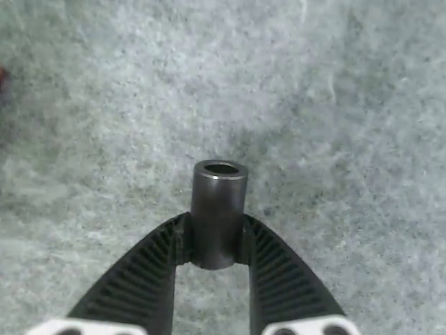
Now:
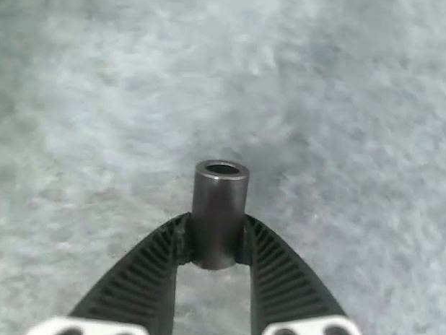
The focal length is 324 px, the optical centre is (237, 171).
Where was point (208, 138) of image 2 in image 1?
[255, 152]
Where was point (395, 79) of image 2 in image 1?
[441, 124]
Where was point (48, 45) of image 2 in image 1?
[116, 34]
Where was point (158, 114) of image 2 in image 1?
[211, 120]
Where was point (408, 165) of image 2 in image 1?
[437, 207]
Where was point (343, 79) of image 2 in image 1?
[394, 116]
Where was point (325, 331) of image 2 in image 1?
on the gripper
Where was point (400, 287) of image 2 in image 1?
[408, 320]
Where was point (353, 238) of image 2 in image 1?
[375, 268]
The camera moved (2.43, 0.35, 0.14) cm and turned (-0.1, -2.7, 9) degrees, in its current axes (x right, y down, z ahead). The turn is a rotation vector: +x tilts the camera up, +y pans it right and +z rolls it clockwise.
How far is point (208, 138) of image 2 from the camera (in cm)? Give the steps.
Match in image 1: (255, 152)
Lens distortion: small
Without the rotation = (255, 152) rotated by (0.1, 2.7, -9) degrees = (267, 148)
Parallax in x = 267 - 208 = 59 px
Pixels from centre = 267 - 237 = 30 px
Depth = (focal length * move right - pixels from centre * move ahead) / parallax = (324 * 2.43 - 30 * 0.14) / 59 = (787.32 - 4.2) / 59 = 783.12 / 59 = 13.3 cm
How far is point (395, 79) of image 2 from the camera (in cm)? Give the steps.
Match in image 1: (441, 124)
Lens distortion: small
Without the rotation = (441, 124) rotated by (0.1, 2.7, -9) degrees = (453, 88)
Parallax in x = 453 - 395 = 58 px
Pixels from centre = 453 - 237 = 216 px
Depth = (focal length * move right - pixels from centre * move ahead) / parallax = (324 * 2.43 - 216 * 0.14) / 58 = (787.32 - 30.24) / 58 = 757.08 / 58 = 13.1 cm
